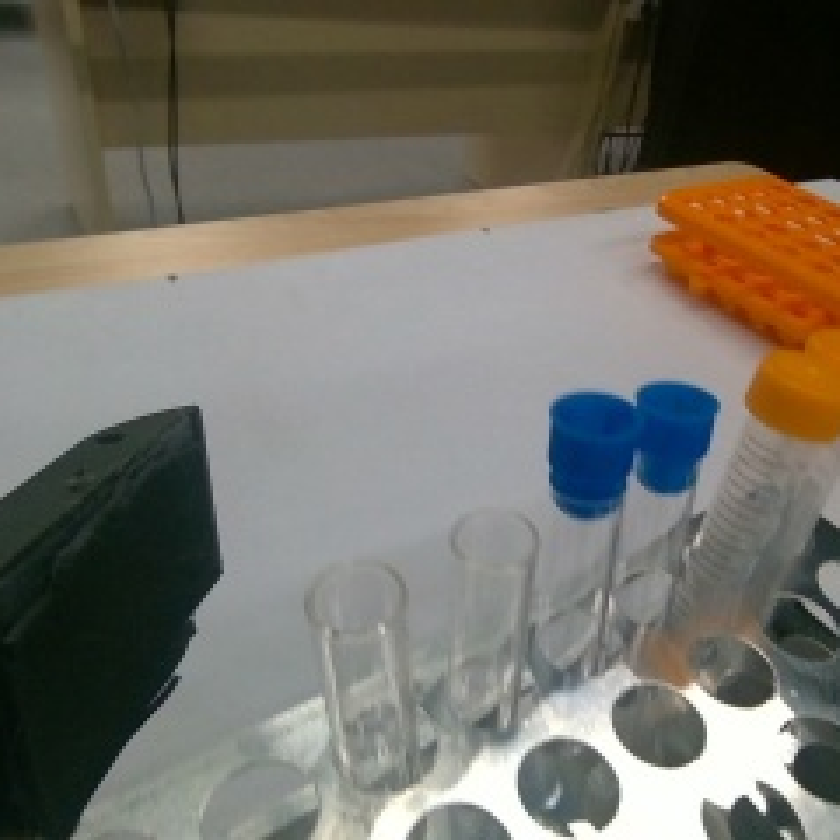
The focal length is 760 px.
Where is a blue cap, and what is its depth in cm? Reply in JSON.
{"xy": [680, 407], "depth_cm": 14.9}
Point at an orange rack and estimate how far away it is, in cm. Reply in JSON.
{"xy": [771, 253], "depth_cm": 42.2}
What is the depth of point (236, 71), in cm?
145.3
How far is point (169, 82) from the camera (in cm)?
139.1
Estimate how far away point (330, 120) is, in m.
1.615
